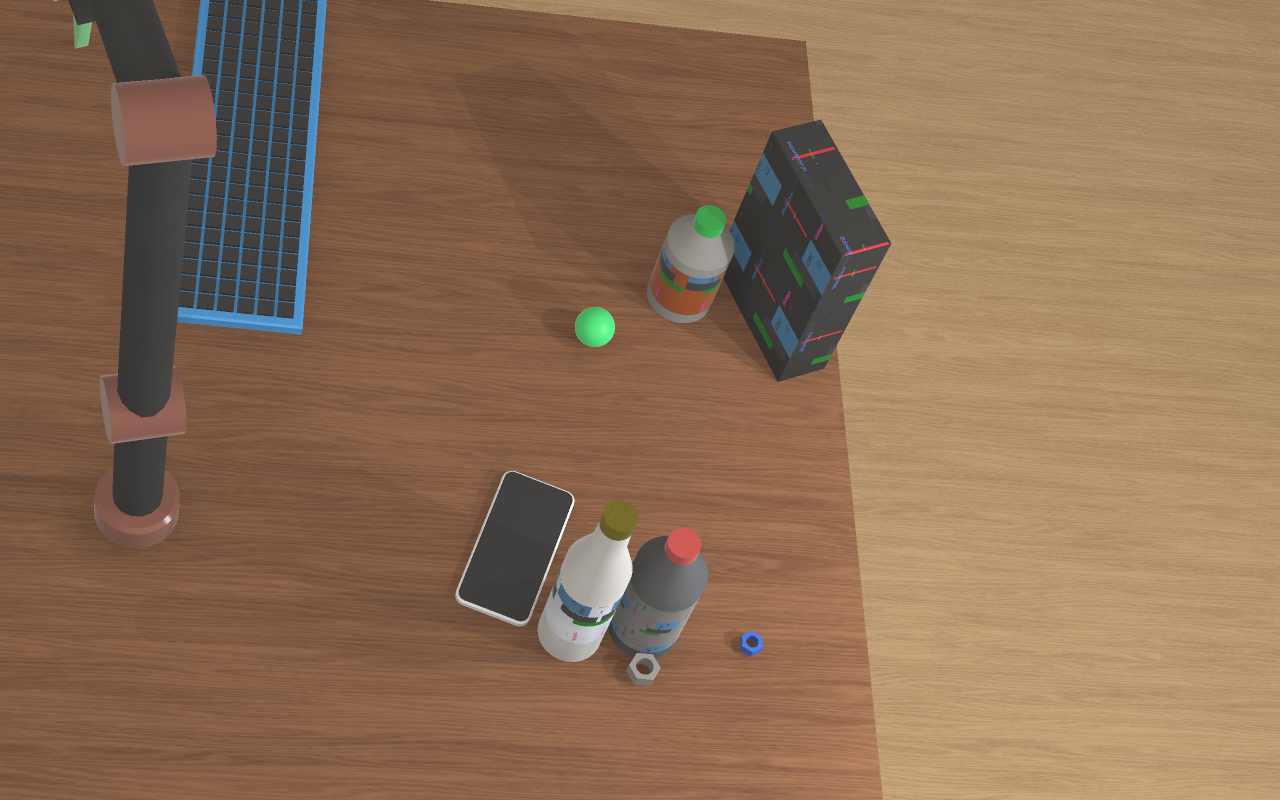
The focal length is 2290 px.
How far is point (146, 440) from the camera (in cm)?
192.4
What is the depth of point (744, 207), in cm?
226.8
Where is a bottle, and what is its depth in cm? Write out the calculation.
Pixel: (691, 265)
Edge pixels: (661, 251), (723, 275)
Span in pixels = √((723 − 661)² + (275 − 251)²) = 66 px
Actual span ≈ 6.6 cm
Depth = focal length × actual span ÷ span in pixels = 2290 × 6.6 ÷ 66 = 229.0 cm
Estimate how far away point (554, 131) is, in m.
2.406
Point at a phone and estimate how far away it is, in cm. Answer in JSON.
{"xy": [515, 548], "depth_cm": 213.3}
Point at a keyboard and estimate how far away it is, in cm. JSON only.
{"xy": [254, 165], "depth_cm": 228.1}
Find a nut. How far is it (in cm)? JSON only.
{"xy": [753, 638], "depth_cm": 214.1}
